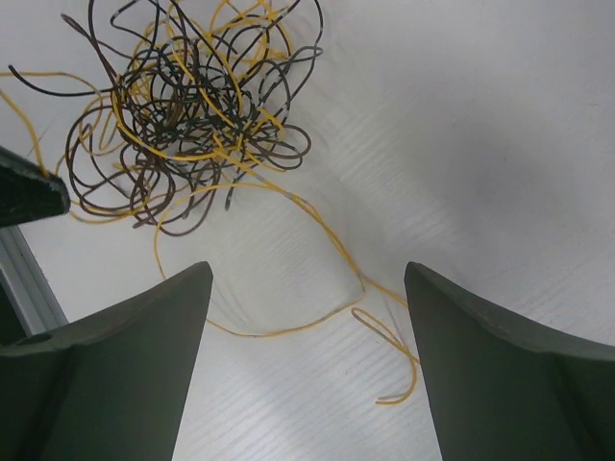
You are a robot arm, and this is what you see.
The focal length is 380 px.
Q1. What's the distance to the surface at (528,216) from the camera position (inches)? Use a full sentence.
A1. Relative to the camera, the surface at (528,216) sits at a depth of 7.3 in.

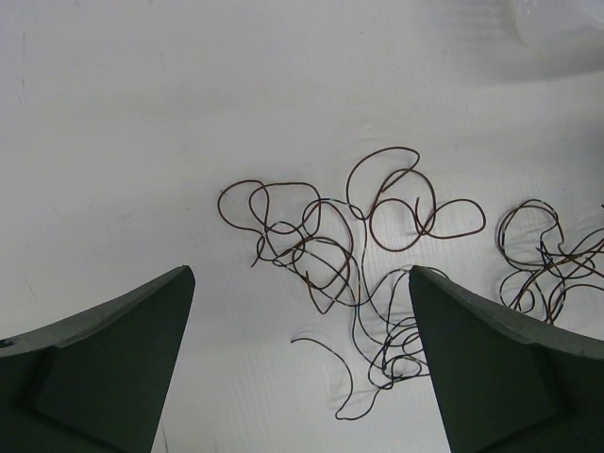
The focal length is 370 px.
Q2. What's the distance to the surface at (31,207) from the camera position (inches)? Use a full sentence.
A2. Relative to the camera, the surface at (31,207) sits at a depth of 12.3 in.

